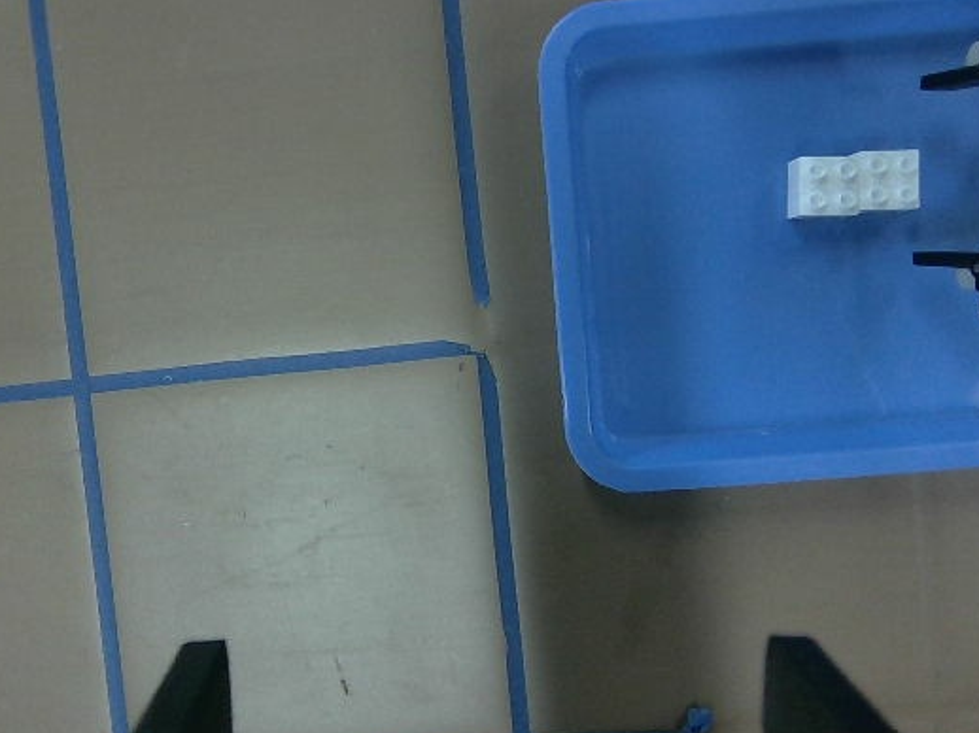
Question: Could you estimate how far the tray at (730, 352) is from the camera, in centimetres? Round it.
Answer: 50 centimetres

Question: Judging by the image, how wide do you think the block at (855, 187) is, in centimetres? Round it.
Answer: 3 centimetres

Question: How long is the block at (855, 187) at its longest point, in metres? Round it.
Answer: 0.07 metres

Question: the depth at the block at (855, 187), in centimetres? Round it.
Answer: 47 centimetres

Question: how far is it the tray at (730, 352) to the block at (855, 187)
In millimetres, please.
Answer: 110 millimetres

